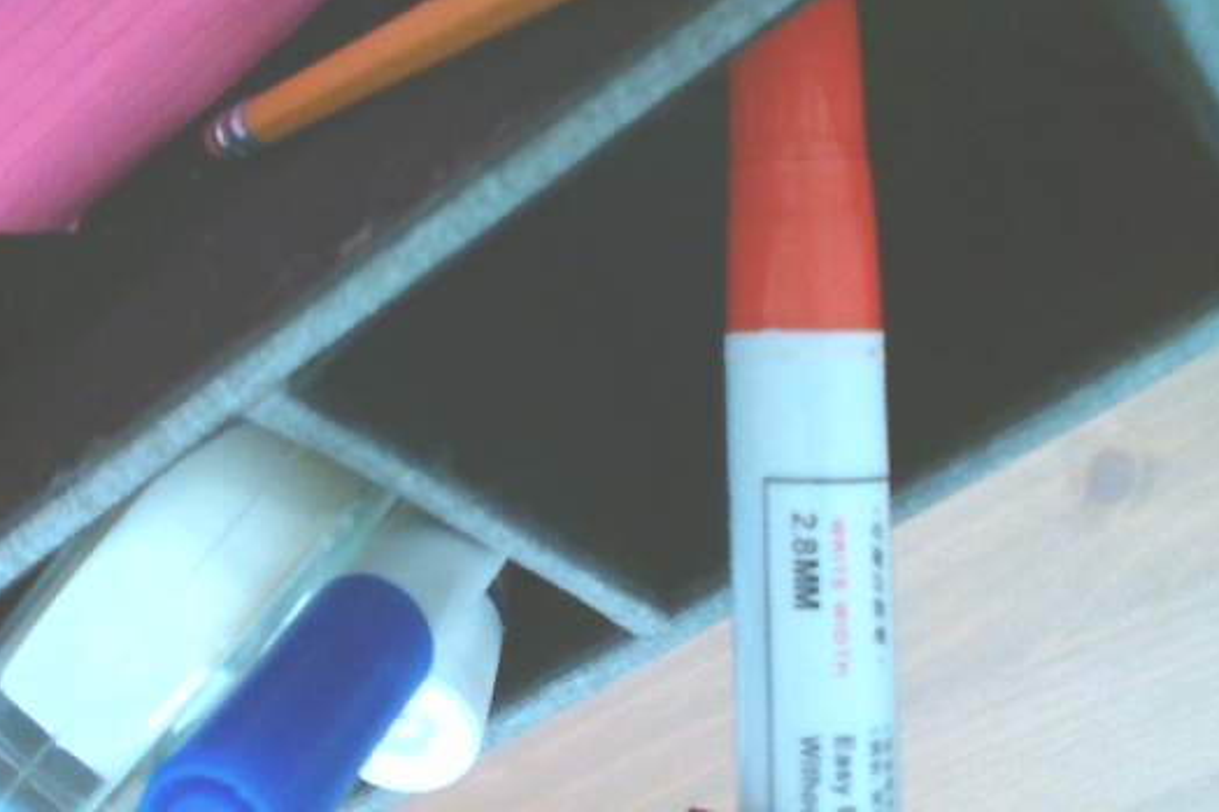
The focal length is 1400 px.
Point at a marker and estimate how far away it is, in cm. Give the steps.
Location: (806, 387)
Edge pixels: (729, 401), (882, 396)
Apparent size = sqrt((882 - 729)^2 + (401 - 396)^2) = 153 px
Physical size: about 1.5 cm
Distance = focal length * physical size / apparent size = 1400 * 1.5 / 153 = 13.7 cm
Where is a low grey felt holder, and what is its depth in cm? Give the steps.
Location: (454, 289)
Edge pixels: (352, 113), (629, 668)
Apparent size = sqrt((629 - 352)^2 + (668 - 113)^2) = 620 px
Physical size: about 7.6 cm
Distance = focal length * physical size / apparent size = 1400 * 7.6 / 620 = 17.2 cm
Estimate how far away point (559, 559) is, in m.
0.158
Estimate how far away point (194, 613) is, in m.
0.148
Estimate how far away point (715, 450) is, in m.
0.184
